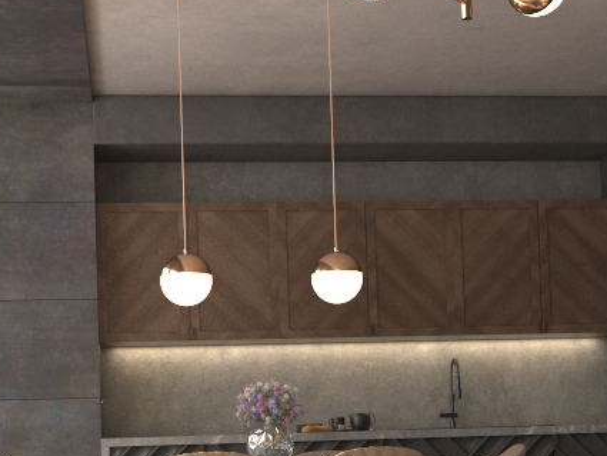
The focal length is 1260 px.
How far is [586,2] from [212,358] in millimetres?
3205

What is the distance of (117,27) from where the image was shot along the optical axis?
266 inches

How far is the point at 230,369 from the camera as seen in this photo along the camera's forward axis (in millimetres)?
8177

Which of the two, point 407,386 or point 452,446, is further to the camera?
point 407,386

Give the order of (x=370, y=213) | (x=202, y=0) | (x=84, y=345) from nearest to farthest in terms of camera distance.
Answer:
(x=202, y=0) < (x=84, y=345) < (x=370, y=213)

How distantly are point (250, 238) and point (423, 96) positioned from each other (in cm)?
141

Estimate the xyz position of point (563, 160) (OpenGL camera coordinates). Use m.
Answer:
(1.76, 0.44, -8.74)

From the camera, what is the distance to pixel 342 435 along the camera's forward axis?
24.9ft

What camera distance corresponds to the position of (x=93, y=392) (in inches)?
297

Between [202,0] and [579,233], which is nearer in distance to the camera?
[202,0]

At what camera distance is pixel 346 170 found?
8.53 meters

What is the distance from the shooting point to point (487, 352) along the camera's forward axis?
332 inches

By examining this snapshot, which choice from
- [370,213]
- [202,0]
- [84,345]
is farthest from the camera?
[370,213]

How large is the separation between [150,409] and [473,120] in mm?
2756

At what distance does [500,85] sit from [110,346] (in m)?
2.94

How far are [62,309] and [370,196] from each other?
7.27 feet

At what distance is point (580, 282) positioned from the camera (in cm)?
825

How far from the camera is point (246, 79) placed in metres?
7.70

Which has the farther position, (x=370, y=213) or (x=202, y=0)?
(x=370, y=213)

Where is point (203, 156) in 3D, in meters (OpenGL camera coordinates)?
(-0.64, 0.45, -8.26)

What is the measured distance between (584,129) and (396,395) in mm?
2081

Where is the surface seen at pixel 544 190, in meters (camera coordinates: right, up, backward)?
(1.63, 0.24, -8.69)

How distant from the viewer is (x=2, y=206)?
7688mm
